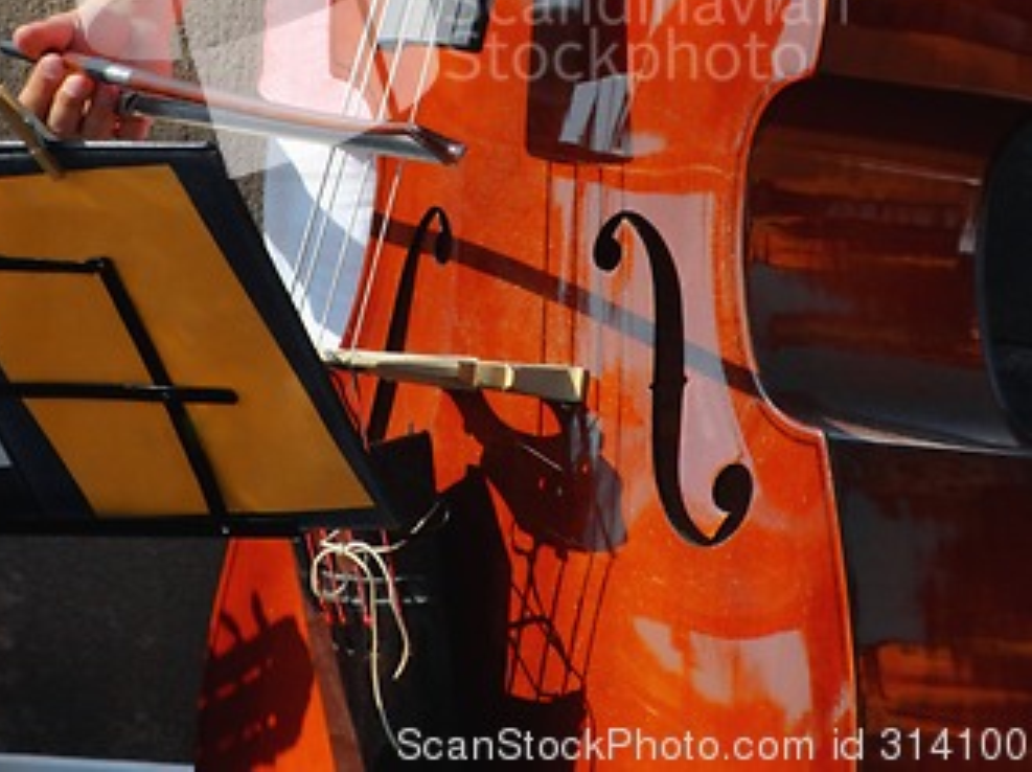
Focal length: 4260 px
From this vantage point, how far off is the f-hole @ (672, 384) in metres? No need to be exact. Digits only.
2.4

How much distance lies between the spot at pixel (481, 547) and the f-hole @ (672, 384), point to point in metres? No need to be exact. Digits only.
0.2

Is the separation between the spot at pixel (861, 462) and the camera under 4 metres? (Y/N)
Y

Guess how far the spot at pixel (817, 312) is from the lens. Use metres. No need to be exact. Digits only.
2.4

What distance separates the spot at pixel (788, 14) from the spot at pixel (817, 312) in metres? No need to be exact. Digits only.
0.2

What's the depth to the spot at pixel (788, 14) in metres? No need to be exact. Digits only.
2.4

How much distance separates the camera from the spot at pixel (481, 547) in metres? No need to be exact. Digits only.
2.5

